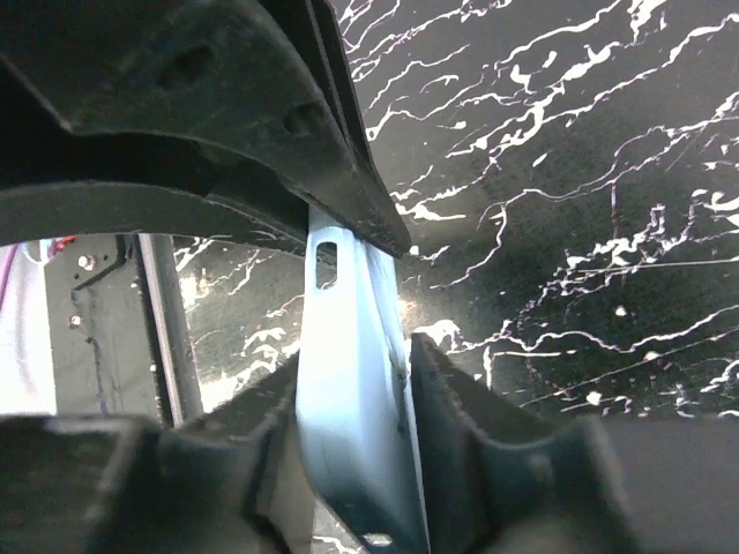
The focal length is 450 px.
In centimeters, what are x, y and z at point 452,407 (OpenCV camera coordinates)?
(1.7, 2.8, 10.1)

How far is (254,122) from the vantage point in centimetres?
7.3

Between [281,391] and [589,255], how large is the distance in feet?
0.69

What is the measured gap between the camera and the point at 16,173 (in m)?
0.06

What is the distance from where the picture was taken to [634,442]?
0.04m

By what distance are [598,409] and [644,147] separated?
0.489 ft

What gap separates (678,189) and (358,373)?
0.24m

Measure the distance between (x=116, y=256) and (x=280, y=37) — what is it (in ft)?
1.34

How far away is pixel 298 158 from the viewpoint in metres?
0.09

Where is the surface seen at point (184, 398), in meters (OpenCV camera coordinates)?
(-0.150, 0.092, 0.356)

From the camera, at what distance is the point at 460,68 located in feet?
1.02

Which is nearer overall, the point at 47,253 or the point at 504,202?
the point at 504,202

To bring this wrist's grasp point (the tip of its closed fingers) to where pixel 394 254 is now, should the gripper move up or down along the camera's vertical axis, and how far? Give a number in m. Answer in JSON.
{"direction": "up", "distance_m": 0.028}

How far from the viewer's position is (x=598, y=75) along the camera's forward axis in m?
0.27

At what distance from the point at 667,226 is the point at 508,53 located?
0.500 feet

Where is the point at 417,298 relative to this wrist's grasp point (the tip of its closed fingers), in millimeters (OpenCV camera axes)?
(30, -9, 143)

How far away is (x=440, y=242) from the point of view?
293mm

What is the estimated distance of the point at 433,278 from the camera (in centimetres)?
29.0

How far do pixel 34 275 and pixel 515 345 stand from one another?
1.582 feet

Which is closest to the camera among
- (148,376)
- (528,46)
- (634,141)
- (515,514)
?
(515,514)

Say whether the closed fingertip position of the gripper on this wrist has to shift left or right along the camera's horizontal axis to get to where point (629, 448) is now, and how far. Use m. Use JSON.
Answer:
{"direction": "right", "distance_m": 0.025}

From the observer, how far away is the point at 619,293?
0.805ft

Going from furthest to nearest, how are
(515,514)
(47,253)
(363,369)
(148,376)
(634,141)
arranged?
(47,253)
(148,376)
(634,141)
(363,369)
(515,514)

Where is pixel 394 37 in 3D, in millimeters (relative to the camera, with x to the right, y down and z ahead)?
(15, -185, 340)

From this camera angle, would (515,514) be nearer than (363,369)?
Yes

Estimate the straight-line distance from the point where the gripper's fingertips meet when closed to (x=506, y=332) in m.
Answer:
0.14

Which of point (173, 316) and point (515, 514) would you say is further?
point (173, 316)
